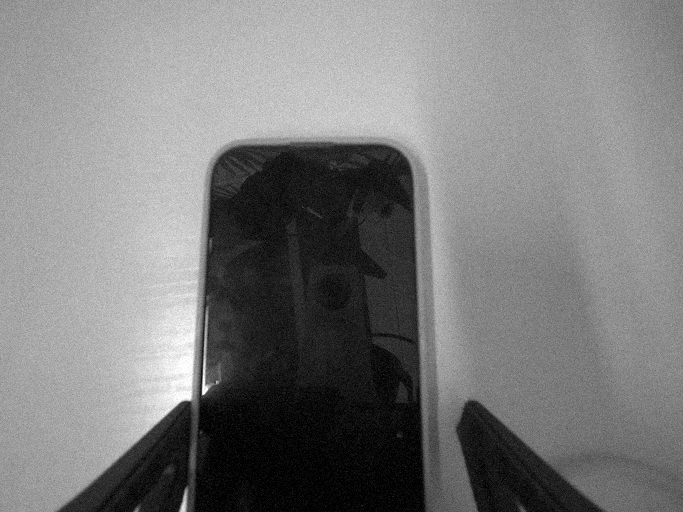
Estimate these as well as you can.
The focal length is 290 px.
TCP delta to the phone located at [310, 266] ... Left 0.7 cm, then up 4.0 cm, then forward 2.2 cm.
